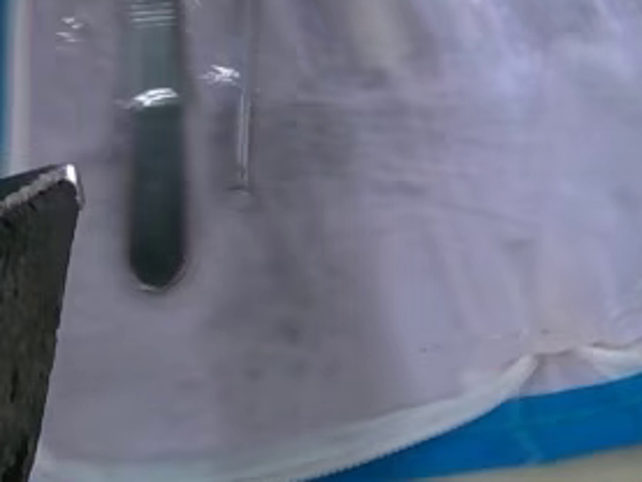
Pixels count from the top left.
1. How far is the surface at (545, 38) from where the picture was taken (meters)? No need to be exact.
0.18 m
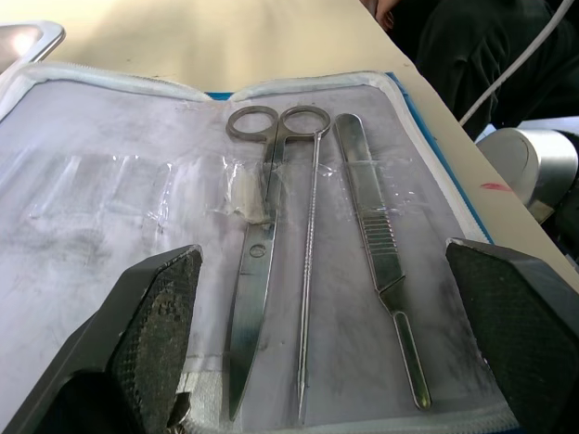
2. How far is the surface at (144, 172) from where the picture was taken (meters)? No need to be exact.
0.14 m
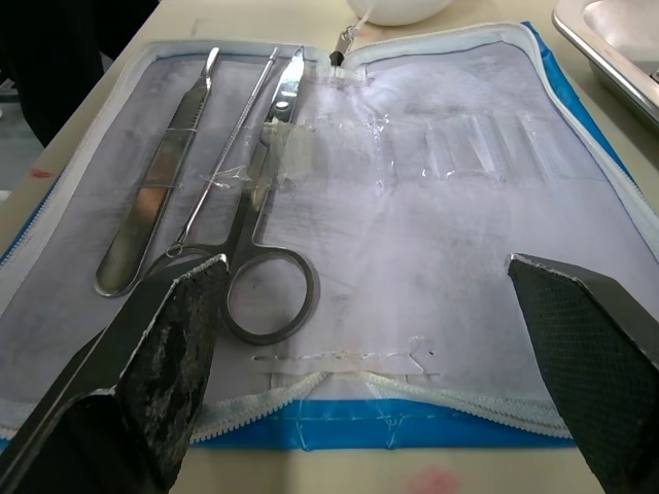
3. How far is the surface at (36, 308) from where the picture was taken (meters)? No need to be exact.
0.09 m
